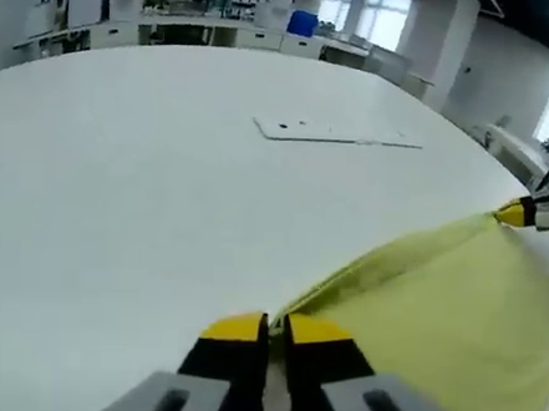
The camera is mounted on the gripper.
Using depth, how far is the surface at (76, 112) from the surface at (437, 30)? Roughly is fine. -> 446 cm
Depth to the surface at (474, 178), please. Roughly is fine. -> 38 cm
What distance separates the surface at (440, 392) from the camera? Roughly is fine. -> 10 cm
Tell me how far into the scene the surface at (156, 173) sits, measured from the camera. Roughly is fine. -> 21 cm
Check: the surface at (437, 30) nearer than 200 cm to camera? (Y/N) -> N
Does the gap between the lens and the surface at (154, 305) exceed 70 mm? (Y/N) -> Y
